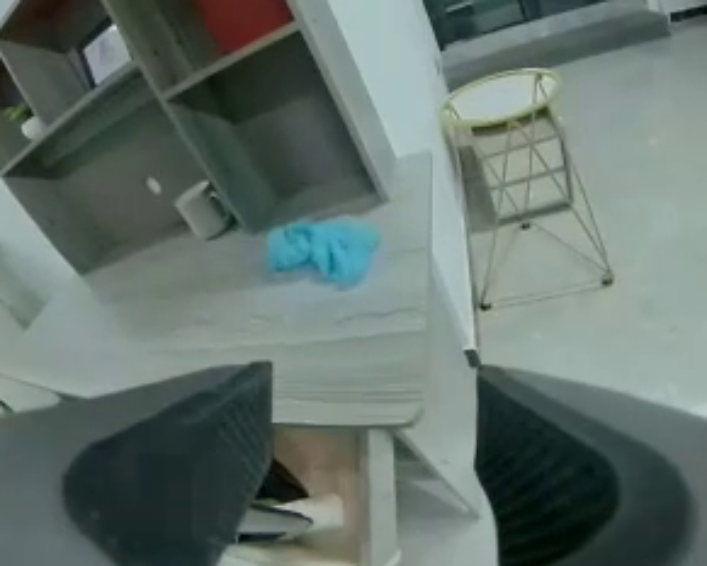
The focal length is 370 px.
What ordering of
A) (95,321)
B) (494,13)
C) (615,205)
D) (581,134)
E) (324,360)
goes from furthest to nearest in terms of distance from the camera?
(494,13)
(581,134)
(615,205)
(95,321)
(324,360)

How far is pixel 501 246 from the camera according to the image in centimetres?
137.7

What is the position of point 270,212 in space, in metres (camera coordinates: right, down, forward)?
(-0.160, -0.132, 0.688)

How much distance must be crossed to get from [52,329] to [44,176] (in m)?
0.407

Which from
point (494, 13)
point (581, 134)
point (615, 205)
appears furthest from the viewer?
point (494, 13)

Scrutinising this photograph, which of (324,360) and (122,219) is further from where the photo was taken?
(122,219)

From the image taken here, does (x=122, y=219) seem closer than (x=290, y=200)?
No

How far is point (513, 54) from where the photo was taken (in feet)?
7.808

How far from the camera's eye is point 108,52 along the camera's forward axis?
53.9cm

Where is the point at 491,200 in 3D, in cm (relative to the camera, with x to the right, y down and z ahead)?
(62.6, -35.5, 154.9)

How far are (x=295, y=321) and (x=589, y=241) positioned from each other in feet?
3.963

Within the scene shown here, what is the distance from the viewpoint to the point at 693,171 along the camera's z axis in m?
1.117

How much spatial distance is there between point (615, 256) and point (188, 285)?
4.228 feet

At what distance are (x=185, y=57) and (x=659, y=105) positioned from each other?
88.21 inches

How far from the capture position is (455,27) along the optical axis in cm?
252.4

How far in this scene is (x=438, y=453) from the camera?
0.577 metres

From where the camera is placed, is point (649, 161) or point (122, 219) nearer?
point (122, 219)

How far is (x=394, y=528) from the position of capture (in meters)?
0.440

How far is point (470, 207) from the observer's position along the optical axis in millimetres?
1592

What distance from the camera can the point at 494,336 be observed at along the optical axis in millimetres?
1154

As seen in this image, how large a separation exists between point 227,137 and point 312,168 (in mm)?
170

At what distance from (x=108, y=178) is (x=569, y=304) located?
1.388 m

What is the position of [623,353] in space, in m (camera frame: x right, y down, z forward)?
(0.749, 0.235, 0.912)
